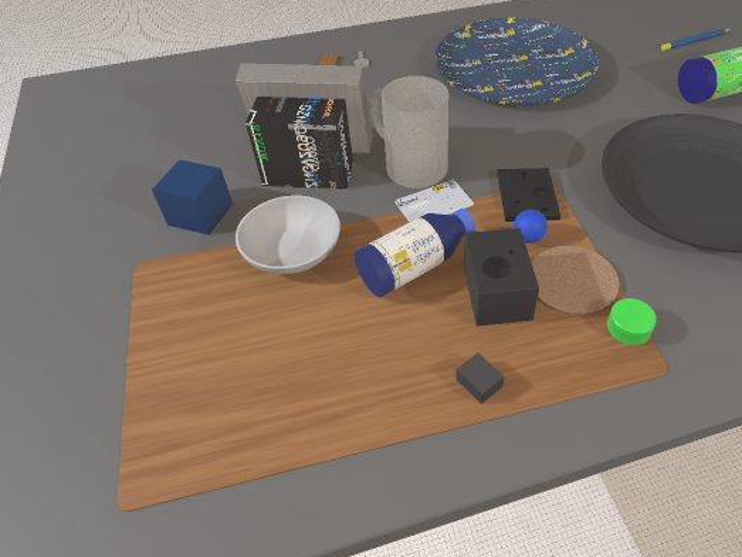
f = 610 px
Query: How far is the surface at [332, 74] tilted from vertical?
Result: 78°.
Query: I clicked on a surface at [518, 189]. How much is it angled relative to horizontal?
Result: 2°.
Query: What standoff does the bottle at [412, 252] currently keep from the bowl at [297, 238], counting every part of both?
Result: 29 millimeters.
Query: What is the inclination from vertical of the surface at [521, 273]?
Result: 90°.
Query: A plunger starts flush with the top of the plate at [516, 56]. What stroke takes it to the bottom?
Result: 19 millimeters.
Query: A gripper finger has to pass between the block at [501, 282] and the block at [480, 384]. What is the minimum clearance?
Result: 45 millimeters.
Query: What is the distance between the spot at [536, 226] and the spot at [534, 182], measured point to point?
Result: 108 millimeters.
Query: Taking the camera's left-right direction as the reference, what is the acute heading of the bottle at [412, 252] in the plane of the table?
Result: 33°.
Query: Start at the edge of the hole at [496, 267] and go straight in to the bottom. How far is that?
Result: 12 millimeters.
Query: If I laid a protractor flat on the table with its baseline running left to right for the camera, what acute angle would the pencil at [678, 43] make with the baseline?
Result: 21°.
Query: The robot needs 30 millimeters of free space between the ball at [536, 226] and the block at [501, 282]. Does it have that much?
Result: No.
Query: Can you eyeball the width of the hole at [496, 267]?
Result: 30 millimeters.
